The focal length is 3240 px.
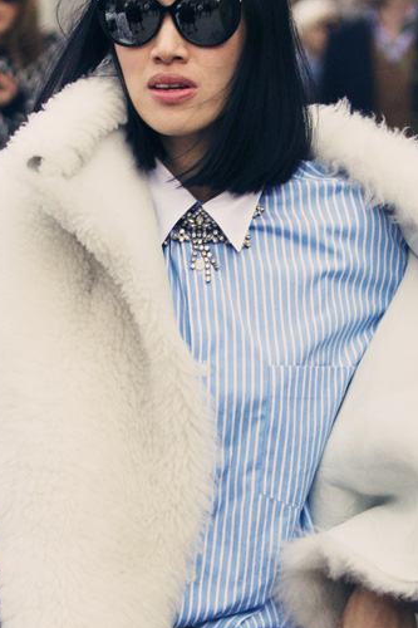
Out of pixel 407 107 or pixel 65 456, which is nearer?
pixel 65 456

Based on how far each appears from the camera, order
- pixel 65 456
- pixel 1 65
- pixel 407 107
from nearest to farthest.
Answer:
1. pixel 65 456
2. pixel 1 65
3. pixel 407 107

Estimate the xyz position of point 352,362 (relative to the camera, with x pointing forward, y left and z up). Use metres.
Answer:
(4.23, -0.19, -0.06)

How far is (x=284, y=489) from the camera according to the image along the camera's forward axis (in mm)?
4112

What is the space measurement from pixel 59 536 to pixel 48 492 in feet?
0.18

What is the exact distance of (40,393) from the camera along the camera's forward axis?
4.03 m

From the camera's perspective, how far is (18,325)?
407 cm

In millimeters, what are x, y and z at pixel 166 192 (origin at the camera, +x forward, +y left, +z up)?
(4314, 57, 161)

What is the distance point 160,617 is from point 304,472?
0.32 metres

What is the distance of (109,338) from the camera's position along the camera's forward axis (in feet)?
13.5

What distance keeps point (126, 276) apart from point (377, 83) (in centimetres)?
929

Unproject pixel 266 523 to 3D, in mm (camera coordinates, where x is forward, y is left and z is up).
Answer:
(4089, -73, -264)

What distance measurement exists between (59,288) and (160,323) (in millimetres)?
181

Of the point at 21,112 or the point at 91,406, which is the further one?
the point at 21,112

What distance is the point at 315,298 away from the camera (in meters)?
4.22

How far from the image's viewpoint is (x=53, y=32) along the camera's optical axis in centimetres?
1111

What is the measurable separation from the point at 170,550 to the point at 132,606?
85mm

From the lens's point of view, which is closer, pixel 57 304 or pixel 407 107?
pixel 57 304

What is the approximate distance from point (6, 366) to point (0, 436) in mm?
91

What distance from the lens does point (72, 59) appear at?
454cm

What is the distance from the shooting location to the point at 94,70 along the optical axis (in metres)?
4.52

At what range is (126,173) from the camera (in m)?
4.24

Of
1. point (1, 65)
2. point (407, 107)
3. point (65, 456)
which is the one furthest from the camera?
point (407, 107)
